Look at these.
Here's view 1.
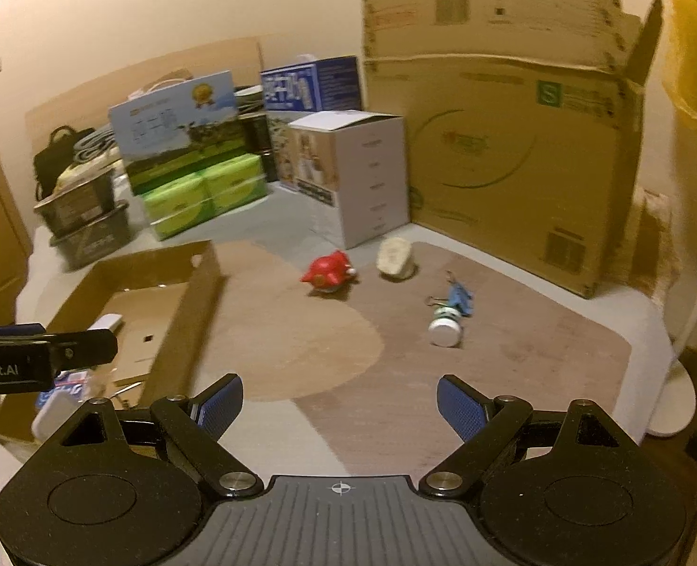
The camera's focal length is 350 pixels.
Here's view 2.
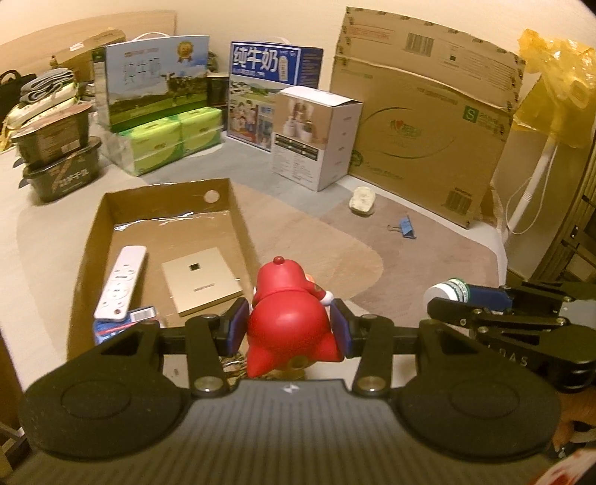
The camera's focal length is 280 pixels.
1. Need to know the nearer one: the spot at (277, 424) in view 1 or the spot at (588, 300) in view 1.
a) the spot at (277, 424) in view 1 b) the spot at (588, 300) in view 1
a) the spot at (277, 424) in view 1
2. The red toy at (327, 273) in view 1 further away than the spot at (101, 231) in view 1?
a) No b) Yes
a) No
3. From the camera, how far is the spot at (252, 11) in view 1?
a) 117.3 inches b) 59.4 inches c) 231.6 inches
b) 59.4 inches
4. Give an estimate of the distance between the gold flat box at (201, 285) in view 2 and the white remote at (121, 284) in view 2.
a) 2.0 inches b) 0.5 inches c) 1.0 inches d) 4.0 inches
d) 4.0 inches
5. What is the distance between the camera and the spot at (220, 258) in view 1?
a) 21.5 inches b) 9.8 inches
a) 21.5 inches
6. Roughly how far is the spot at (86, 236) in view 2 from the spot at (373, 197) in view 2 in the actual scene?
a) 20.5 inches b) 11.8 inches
a) 20.5 inches
